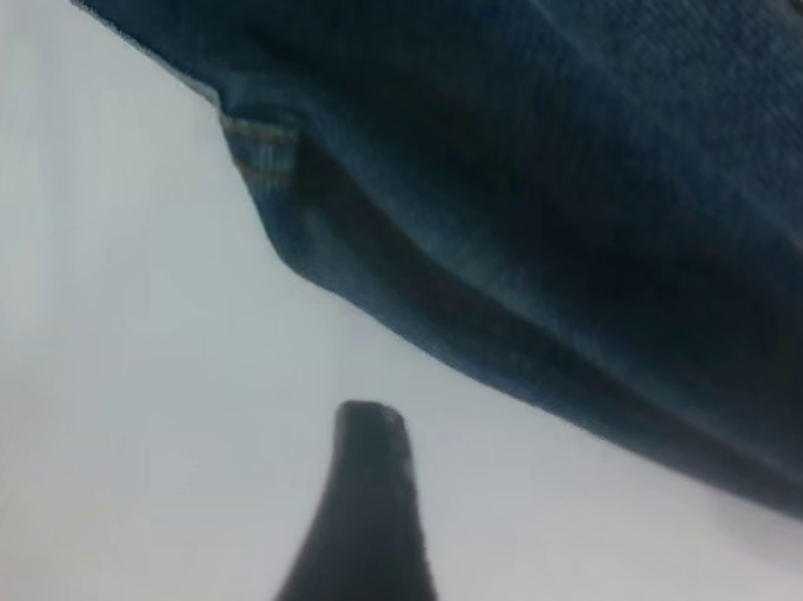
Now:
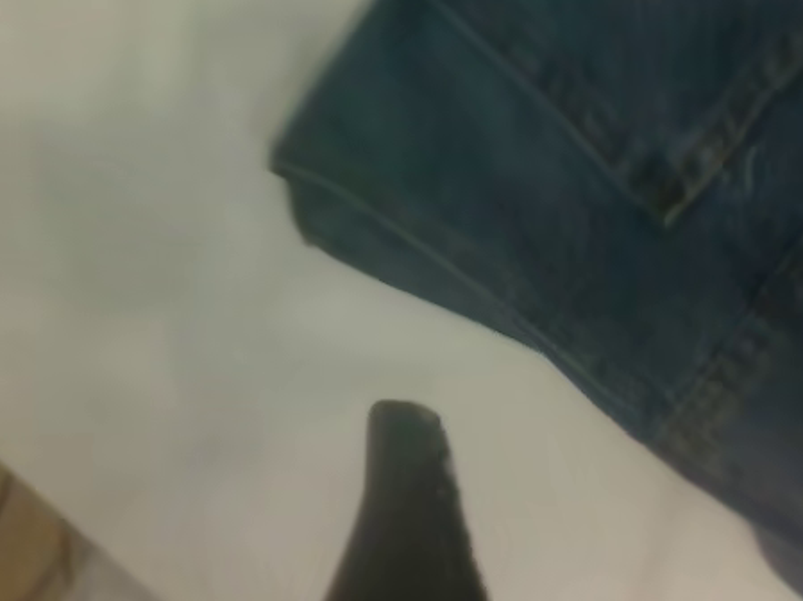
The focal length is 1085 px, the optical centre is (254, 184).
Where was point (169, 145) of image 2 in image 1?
out of view
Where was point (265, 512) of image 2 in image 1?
out of view
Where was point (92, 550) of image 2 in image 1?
out of view
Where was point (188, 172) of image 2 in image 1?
out of view
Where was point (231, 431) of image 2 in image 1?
out of view
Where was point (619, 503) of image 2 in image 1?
out of view
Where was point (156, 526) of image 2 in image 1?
out of view
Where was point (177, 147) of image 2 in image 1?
out of view
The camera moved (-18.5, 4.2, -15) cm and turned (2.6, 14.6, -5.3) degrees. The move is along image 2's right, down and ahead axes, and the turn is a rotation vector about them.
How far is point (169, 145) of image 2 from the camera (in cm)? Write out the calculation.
Same point in image 1: out of view, so can't triangulate
Depth ≈ 44.6 cm
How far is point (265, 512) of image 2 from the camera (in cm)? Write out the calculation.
Same point in image 1: out of view, so can't triangulate
Depth ≈ 43.5 cm
